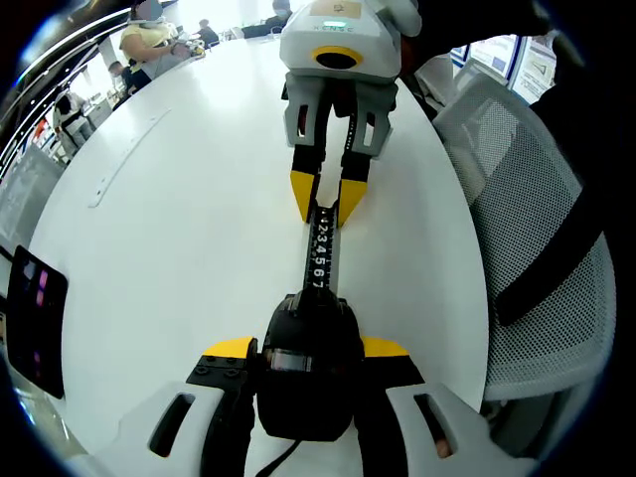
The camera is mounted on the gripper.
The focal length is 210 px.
the black tape measure case at (x=306, y=361) / the spot at (x=230, y=298) distance (inches) = 4.5
the blade camera distance (inches) = 6.9
